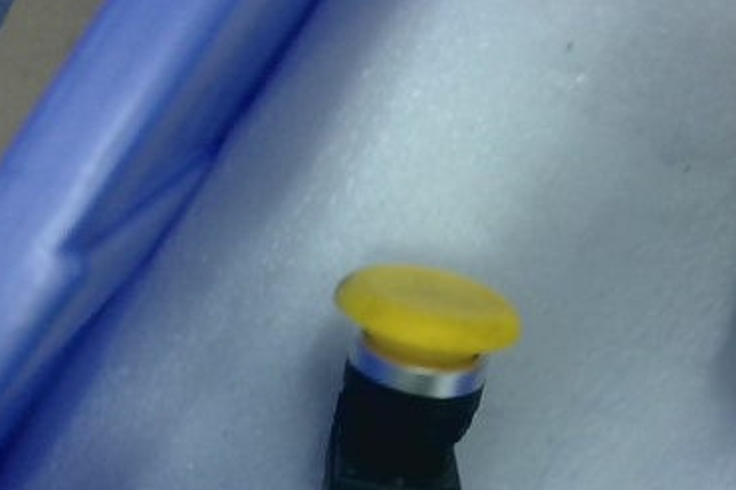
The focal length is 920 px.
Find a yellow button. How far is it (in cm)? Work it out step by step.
Location: (431, 318)
Opposite edges: (338, 302), (518, 332)
Apparent span = √((518 − 338)² + (332 − 302)²) = 182 px
Real span ≈ 3.6 cm
Distance from the camera = focal length × real span / apparent span = 920 × 3.6 / 182 = 18.2 cm
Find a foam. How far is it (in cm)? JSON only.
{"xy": [556, 86], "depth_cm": 20.2}
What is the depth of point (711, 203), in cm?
21.1
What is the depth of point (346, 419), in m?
0.187
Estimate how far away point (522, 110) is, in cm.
20.2
